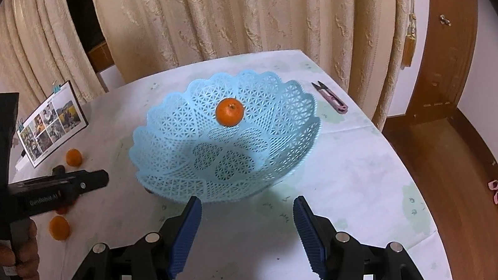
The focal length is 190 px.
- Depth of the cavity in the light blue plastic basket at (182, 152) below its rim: 5.0 cm
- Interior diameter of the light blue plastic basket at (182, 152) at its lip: 20.0 cm
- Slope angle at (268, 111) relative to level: 41°
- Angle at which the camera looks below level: 44°
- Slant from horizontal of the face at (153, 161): 56°
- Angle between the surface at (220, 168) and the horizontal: 1°
